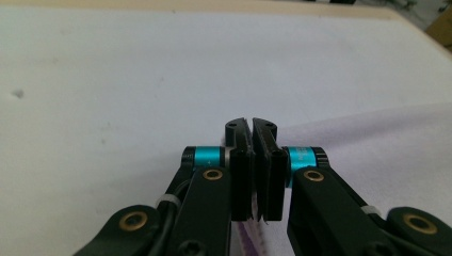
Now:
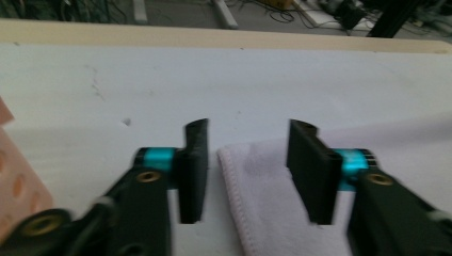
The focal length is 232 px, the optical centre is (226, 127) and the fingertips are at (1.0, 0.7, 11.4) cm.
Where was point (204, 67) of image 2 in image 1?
[125, 32]
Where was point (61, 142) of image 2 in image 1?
out of view
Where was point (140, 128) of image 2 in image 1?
[37, 101]
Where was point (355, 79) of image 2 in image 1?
[295, 43]
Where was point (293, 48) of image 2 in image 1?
[232, 11]
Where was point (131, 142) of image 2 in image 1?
[25, 118]
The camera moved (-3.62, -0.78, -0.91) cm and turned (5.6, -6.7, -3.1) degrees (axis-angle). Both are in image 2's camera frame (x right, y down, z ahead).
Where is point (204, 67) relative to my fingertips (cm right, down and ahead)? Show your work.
In image 1: (125, 32)
Lens distortion: small
Without the rotation = (125, 32) rotated by (-5.6, 6.7, 3.1) degrees = (163, 57)
Disparity in x = 163 - 204 = -41 px
Pixels from centre = 163 - 226 = -63 px
Depth = (focal length * move right - pixels from centre * move ahead) / disparity = (232 * (-3.62) - (-63) * (-0.91)) / (-41) = (-839.84 - 57.33) / (-41) = -897.17 / (-41) = 21.9 cm
Right of the camera = (x - centre x) * depth / focal length = (204 - 226) * 21.9 / 232 = -2.1 cm
Down from the camera = (y - centre y) * depth / focal length = (67 - 127) * 21.9 / 232 = -5.7 cm
Offset = (right, down, depth) - fingertips = (-2.1, -5.7, 21.9) - (1.0, 0.7, 11.4) = (-3.1, -6.4, 10.5) cm
Would closing now pinch that exact spot? no
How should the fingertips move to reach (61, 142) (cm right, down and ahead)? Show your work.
In image 1: out of view, so can't triangulate
Depth: about 14.2 cm
Right of the camera = (x - centre x) * depth / focal length = (61 - 226) * 14.2 / 232 = -10.1 cm
Down from the camera = (y - centre y) * depth / focal length = (142 - 127) * 14.2 / 232 = 0.9 cm
Offset = (right, down, depth) - fingertips = (-10.1, 0.9, 14.2) - (1.0, 0.7, 11.4) = (-11.1, 0.2, 2.8) cm
Would closing now pinch that exact spot? no
